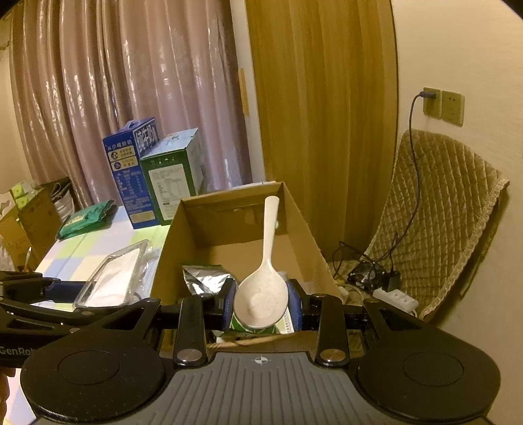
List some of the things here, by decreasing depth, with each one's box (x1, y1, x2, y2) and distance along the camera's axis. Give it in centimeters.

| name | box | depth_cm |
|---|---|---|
| white power strip | [373, 288, 419, 313] | 66.0 |
| green plastic packet | [57, 200, 116, 240] | 65.2 |
| green carton | [140, 128, 205, 225] | 56.4 |
| wall socket | [423, 87, 442, 119] | 53.0 |
| blue milk carton | [103, 118, 160, 229] | 52.0 |
| brown cardboard box | [151, 183, 339, 304] | 51.8 |
| beige quilted chair cover | [366, 130, 508, 320] | 44.6 |
| wall socket | [441, 91, 464, 127] | 44.3 |
| silver foil packet | [182, 265, 234, 295] | 35.3 |
| clear plastic container | [73, 240, 152, 308] | 16.2 |

